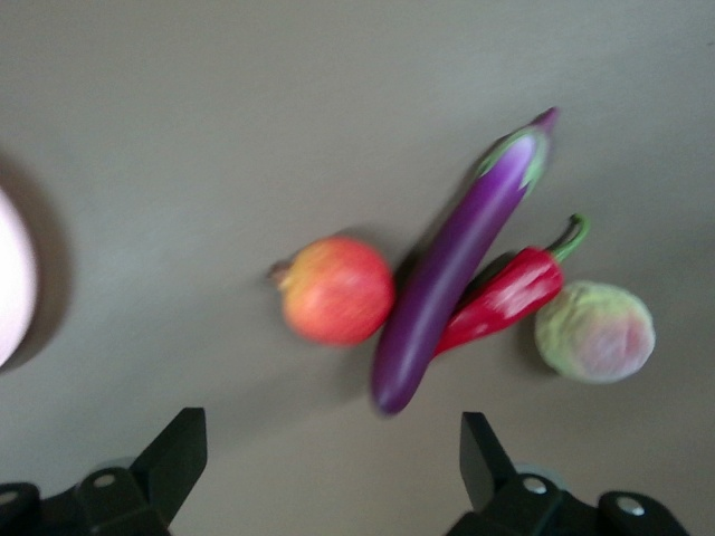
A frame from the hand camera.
[request] width check, the red fruit at <336, 285> vs 50 millimetres: is it wider
1) Yes
2) No
[reply] 1
